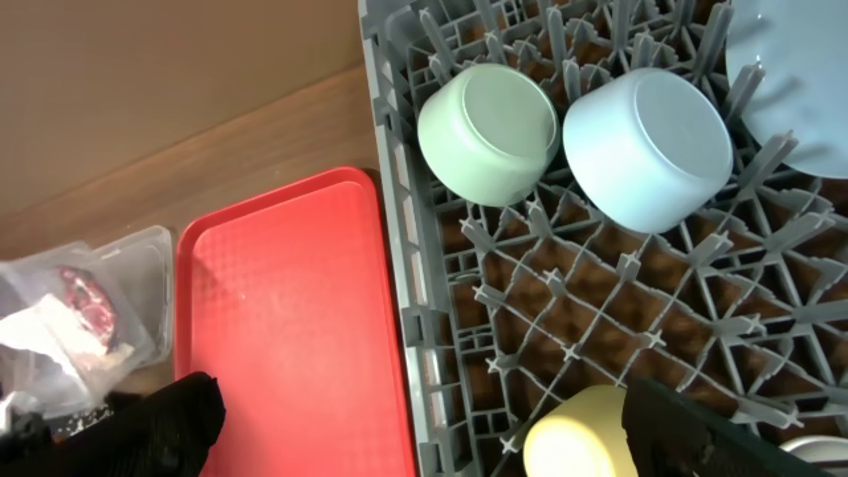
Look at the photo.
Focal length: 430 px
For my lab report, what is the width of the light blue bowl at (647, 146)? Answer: About 11.1 cm.
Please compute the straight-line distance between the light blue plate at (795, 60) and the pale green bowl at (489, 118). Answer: The distance is about 21.3 cm.
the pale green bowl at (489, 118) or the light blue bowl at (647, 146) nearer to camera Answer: The light blue bowl is closer.
